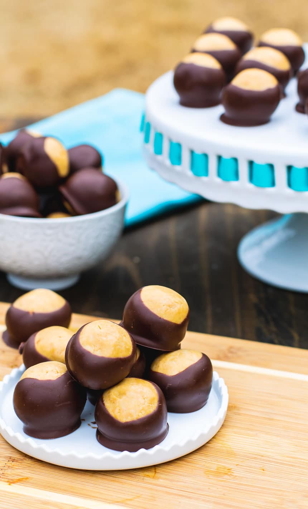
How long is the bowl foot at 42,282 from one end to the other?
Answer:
Around 42 mm
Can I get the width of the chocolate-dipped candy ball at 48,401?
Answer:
Around 31 mm
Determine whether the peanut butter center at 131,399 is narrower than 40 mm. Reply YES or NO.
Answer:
YES
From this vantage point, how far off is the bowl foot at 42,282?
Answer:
Around 592 mm
